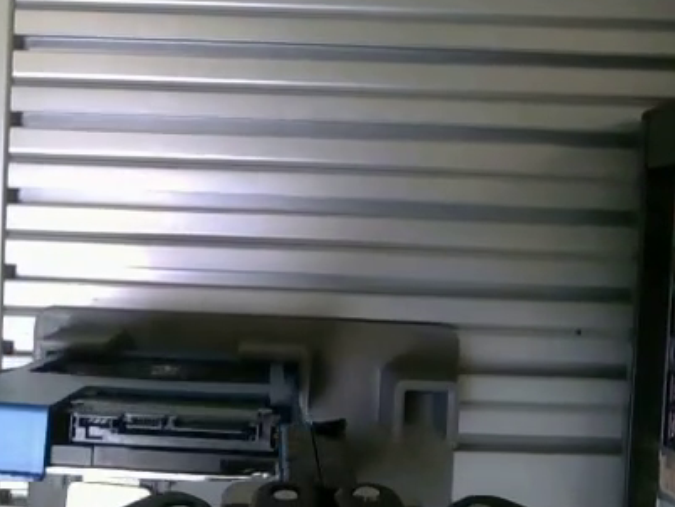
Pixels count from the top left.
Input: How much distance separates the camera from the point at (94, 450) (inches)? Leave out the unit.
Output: 7.1
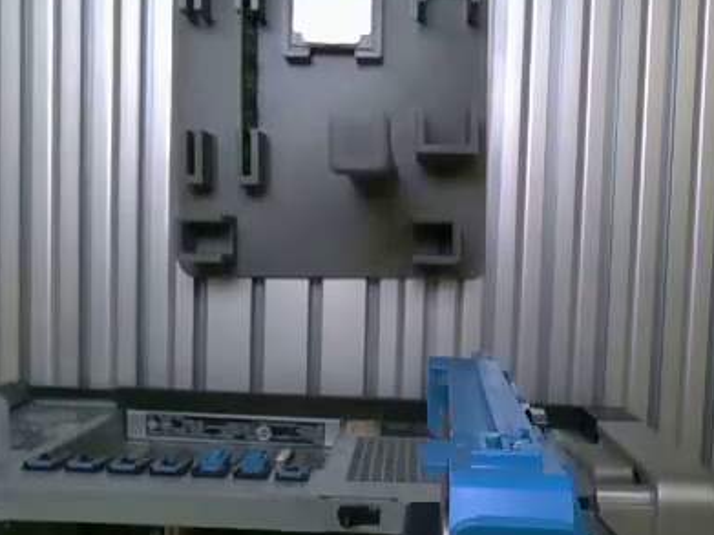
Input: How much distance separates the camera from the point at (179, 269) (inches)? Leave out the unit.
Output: 19.7
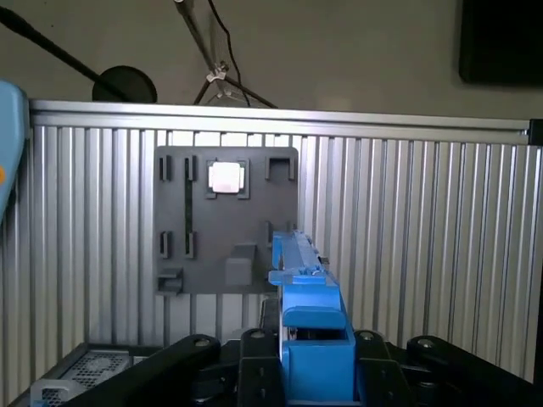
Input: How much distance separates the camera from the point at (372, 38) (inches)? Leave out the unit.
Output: 51.5
